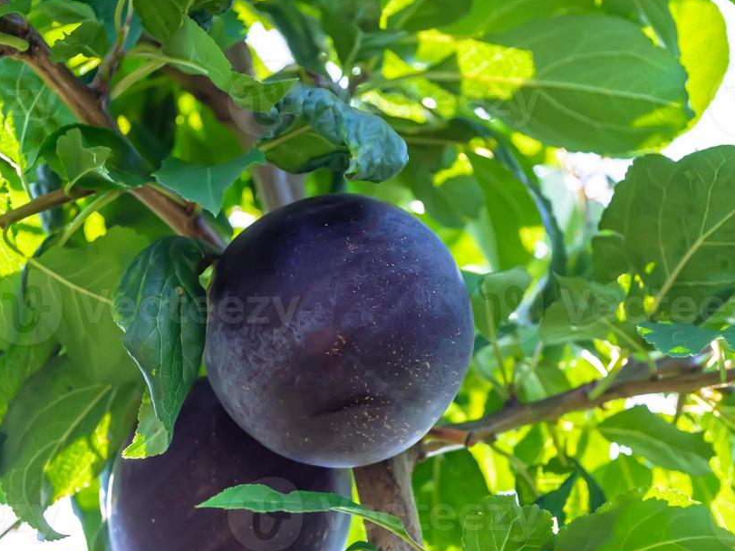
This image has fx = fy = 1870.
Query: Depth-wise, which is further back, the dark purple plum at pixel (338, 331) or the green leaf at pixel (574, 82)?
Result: The green leaf
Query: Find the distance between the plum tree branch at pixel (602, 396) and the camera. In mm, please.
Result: 411 mm
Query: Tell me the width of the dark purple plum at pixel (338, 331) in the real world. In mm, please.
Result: 52 mm
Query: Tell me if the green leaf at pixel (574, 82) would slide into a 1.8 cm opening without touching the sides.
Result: No
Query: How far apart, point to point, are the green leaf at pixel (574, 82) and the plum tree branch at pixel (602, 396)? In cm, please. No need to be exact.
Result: 7 cm
